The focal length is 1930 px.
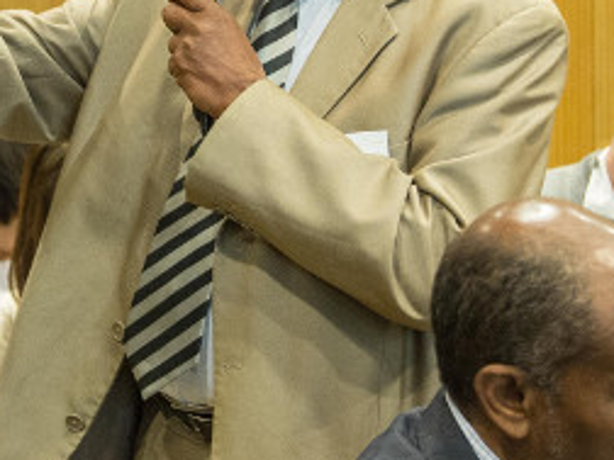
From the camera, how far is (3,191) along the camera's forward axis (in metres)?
4.82

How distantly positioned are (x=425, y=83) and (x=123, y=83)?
14.6 inches

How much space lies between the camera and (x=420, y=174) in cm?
215

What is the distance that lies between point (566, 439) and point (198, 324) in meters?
0.55

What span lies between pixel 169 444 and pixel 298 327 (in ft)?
0.80

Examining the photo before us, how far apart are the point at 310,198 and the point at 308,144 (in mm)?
58

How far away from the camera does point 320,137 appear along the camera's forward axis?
82.3 inches

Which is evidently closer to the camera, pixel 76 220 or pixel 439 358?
pixel 439 358

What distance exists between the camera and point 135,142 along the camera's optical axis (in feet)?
7.50

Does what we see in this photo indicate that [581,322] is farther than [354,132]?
No

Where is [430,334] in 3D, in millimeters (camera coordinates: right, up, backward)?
(139, -119, -2248)

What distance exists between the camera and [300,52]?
228 cm

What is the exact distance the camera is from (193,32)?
211 centimetres

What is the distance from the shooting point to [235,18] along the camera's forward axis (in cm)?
224

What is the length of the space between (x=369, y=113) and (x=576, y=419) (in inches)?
20.5

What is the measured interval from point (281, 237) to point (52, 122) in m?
0.48

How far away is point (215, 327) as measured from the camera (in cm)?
219

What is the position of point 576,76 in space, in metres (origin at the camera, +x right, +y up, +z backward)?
(1.00, 0.57, -7.35)

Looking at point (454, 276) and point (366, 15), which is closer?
point (454, 276)

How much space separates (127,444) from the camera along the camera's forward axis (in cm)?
237

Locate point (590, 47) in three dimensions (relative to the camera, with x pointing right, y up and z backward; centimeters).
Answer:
(104, 68, -728)
